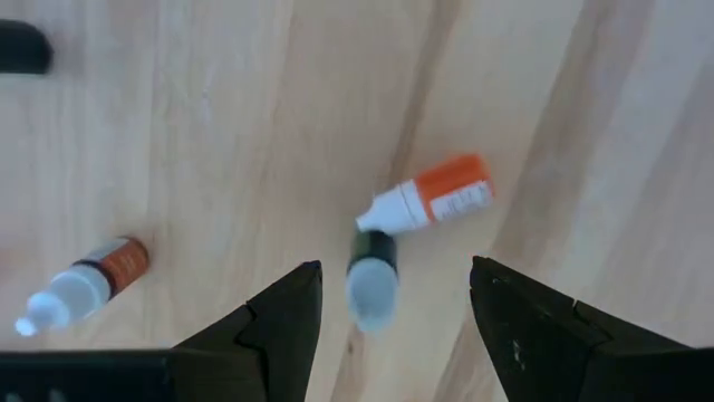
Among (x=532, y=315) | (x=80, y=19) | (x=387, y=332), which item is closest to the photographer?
(x=532, y=315)

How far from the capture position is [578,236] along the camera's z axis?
0.542 ft

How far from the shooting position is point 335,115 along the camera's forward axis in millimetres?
151

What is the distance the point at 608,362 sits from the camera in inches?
2.15

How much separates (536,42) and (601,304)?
0.421ft

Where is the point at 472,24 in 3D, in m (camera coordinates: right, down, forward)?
(0.043, -0.069, 0.137)

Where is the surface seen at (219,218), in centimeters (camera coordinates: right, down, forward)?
(-6.6, 0.6, 16.8)

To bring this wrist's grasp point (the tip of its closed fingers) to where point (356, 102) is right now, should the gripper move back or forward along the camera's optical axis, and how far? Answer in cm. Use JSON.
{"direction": "forward", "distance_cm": 3.9}

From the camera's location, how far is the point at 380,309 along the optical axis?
0.127m

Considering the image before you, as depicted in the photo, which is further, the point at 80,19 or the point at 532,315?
the point at 80,19

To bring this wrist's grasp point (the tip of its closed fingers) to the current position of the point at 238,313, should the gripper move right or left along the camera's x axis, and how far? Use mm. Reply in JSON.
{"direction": "left", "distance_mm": 34}

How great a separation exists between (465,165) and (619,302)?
0.115 meters

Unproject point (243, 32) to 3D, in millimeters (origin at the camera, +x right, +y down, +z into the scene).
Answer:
(-45, -67, 140)

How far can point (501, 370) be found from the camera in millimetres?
88

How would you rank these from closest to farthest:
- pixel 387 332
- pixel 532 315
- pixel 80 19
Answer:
pixel 532 315, pixel 80 19, pixel 387 332

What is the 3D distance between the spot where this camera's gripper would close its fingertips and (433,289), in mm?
75

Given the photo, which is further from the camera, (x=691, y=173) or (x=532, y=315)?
(x=691, y=173)

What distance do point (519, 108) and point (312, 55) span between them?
87mm

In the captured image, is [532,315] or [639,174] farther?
[639,174]

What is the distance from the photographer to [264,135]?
0.507 ft

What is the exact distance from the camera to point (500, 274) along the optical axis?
91 mm

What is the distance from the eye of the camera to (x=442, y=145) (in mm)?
153

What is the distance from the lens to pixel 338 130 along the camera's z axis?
15.3 centimetres

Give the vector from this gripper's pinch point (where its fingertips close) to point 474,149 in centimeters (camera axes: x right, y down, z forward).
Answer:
(3.9, -4.3, 4.4)

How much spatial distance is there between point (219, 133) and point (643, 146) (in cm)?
17.9

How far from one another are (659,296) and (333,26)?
196 mm

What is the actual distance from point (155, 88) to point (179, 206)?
0.052 meters
